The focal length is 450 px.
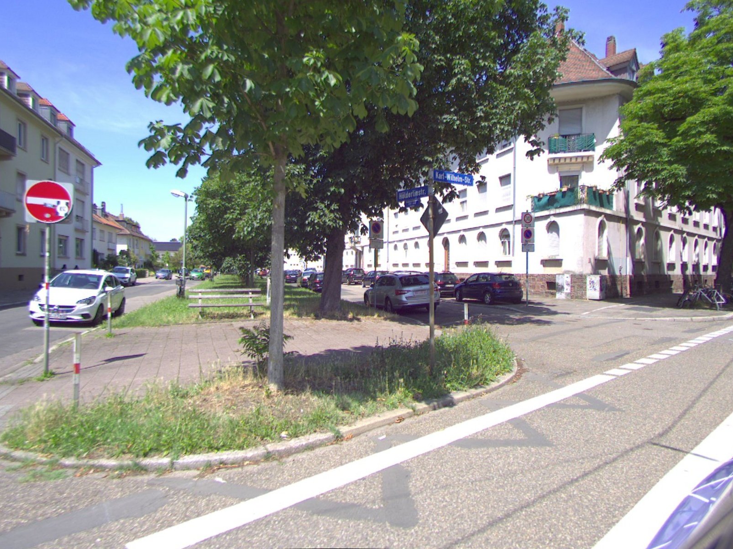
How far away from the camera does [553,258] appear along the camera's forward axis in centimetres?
2276

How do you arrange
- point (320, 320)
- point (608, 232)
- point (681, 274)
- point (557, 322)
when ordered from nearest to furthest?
point (320, 320) → point (557, 322) → point (608, 232) → point (681, 274)

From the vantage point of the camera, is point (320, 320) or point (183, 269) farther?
point (183, 269)

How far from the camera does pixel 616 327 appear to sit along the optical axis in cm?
1260

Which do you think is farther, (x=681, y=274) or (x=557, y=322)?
(x=681, y=274)

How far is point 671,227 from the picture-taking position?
29.3m

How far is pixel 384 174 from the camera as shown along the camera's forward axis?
14.2m

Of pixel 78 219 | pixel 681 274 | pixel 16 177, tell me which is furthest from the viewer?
pixel 78 219

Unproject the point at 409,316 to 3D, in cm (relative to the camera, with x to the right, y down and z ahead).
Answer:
(132, 127, 1443)

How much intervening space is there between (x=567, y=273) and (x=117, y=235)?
232ft

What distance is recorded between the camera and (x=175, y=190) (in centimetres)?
1854

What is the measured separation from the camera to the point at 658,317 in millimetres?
15559

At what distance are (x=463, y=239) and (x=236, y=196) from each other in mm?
16393

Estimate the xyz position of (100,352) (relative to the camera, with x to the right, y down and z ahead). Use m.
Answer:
(-4.92, 1.38, 8.12)

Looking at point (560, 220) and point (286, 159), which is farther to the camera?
point (560, 220)

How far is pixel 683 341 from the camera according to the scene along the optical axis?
34.4ft

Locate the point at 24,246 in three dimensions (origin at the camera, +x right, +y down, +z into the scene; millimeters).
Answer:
(-22067, -1726, 27905)

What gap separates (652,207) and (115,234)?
65.5 metres

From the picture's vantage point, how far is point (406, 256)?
41681mm

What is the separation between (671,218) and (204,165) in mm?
31958

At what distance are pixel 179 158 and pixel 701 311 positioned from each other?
18230 mm

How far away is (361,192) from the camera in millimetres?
13386

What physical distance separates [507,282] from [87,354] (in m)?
16.9
